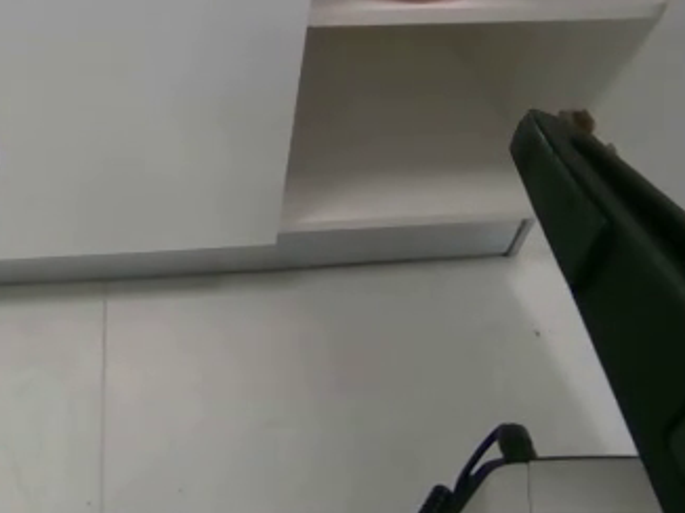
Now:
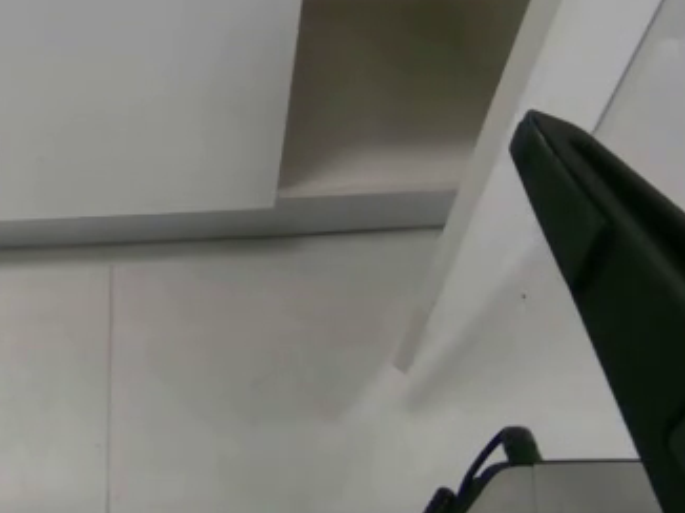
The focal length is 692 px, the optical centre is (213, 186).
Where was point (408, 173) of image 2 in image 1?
[416, 205]
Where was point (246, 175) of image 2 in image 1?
[246, 210]
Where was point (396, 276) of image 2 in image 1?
[403, 312]
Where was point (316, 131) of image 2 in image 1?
[319, 160]
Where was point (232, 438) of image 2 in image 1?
[233, 493]
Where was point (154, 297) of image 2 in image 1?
[150, 338]
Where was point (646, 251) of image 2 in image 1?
on the gripper
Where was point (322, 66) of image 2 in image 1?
[324, 89]
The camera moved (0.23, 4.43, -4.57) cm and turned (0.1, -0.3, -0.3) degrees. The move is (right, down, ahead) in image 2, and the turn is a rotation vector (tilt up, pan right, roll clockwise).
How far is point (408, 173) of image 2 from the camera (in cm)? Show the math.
Match in image 1: (416, 205)
Lens distortion: small
Corrected for the turn = (416, 205) rotated by (-0.1, 0.3, 0.3) degrees = (420, 207)
Shift in y = 207 - 173 = 34 px
Pixels from centre = 207 - 186 = 21 px
Depth = (focal length × move down - pixels from centre × move ahead) / shift = (692 × 4.43 - 21 × (-4.57)) / 34 = (3065.56 - (-95.97)) / 34 = 3161.53 / 34 = 93.0 cm
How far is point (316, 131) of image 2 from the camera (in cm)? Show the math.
Match in image 1: (319, 160)
Lens distortion: small
Corrected for the turn = (319, 160) rotated by (-0.1, 0.3, 0.3) degrees = (323, 162)
Shift in y = 162 - 131 = 31 px
Pixels from centre = 162 - 186 = -24 px
Depth = (focal length × move down - pixels from centre × move ahead) / shift = (692 × 4.43 - (-24) × (-4.57)) / 31 = (3065.56 - 109.68) / 31 = 2955.88 / 31 = 95.4 cm
